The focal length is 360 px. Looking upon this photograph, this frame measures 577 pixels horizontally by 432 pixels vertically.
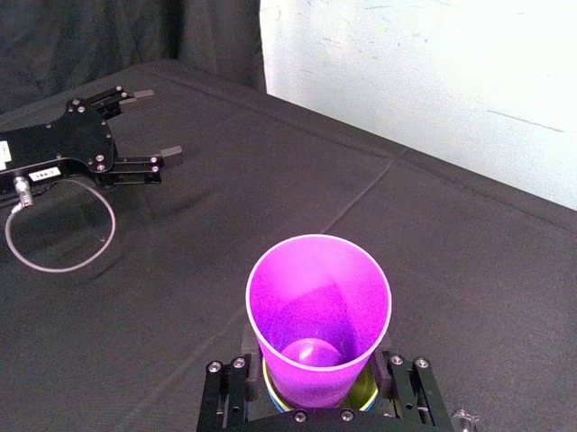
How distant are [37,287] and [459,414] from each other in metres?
0.386

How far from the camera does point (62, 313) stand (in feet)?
1.058

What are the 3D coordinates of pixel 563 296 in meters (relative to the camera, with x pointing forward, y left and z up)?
(0.311, -0.240, -0.067)

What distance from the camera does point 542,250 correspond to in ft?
1.142

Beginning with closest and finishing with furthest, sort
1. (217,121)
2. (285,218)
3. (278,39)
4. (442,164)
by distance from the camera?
(285,218) < (442,164) < (217,121) < (278,39)

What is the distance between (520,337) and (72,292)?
0.402 metres

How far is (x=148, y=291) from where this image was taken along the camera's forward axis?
1.102 ft

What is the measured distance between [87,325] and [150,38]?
0.652m

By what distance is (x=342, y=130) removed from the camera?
516mm

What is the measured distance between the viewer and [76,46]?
0.672 metres

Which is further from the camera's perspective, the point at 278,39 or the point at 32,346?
the point at 278,39

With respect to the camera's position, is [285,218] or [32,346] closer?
[32,346]

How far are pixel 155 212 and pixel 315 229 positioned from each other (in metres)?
0.187

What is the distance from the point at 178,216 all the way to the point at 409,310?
26.6 cm

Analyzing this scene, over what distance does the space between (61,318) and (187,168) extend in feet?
0.754

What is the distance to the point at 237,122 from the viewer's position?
0.548 m

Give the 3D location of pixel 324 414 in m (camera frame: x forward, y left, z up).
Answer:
(0.118, -0.011, -0.065)

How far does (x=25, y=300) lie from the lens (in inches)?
13.17

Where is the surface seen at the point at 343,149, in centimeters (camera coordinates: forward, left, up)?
(48.3, -7.1, 9.8)

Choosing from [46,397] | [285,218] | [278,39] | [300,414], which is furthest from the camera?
[278,39]

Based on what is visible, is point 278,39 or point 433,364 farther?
point 278,39

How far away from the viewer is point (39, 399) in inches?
10.65

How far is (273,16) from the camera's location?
836 millimetres
